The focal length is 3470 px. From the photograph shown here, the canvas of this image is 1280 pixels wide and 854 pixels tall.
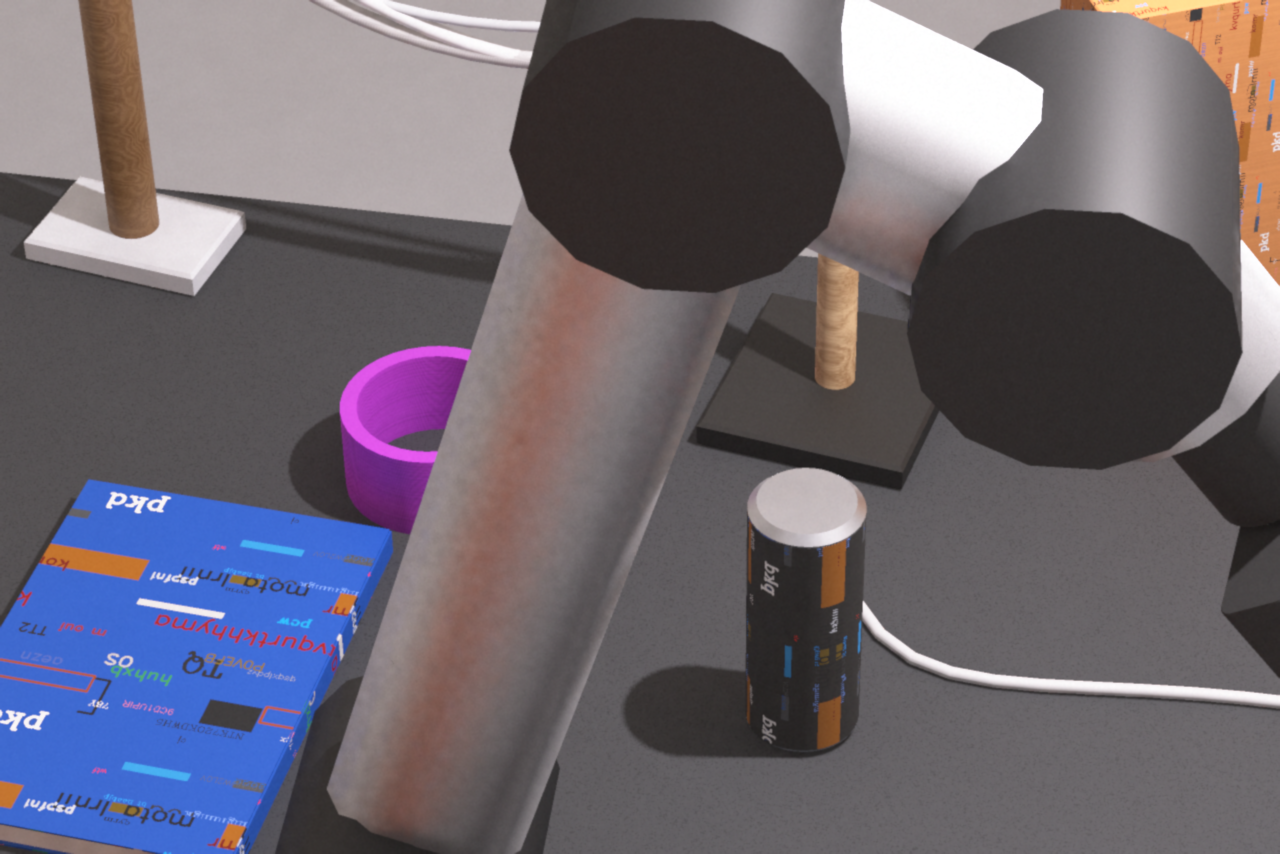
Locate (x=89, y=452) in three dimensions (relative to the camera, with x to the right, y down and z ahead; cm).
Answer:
(-28.3, 1.3, 178.1)

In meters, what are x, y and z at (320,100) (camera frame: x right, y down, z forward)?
(-0.287, -0.294, 3.118)

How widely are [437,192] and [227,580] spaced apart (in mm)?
1354

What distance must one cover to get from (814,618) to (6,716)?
38.0 cm

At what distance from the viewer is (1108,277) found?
1.110 metres

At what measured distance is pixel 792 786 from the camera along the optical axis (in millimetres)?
1589

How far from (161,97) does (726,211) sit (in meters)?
2.068

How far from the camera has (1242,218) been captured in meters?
1.711

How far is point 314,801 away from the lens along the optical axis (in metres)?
1.389

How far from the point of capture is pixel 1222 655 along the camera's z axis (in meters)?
1.652

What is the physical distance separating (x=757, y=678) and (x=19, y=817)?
33.9 centimetres

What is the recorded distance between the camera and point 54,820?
1.558 m

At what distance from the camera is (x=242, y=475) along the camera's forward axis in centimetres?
176.5

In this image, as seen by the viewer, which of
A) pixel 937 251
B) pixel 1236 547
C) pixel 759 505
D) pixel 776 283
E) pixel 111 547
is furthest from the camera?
pixel 776 283

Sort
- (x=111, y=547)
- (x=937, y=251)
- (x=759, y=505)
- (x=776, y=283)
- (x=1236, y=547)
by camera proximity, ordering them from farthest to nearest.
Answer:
(x=776, y=283) → (x=111, y=547) → (x=759, y=505) → (x=1236, y=547) → (x=937, y=251)

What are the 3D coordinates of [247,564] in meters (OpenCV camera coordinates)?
(-0.191, 0.067, 1.690)

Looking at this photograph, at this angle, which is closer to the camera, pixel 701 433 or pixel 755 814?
pixel 755 814

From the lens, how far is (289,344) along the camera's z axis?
1.848 m

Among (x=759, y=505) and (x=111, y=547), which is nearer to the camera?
(x=759, y=505)

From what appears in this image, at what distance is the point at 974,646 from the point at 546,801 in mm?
303

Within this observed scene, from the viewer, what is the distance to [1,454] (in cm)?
178.0

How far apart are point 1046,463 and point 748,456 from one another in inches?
24.22
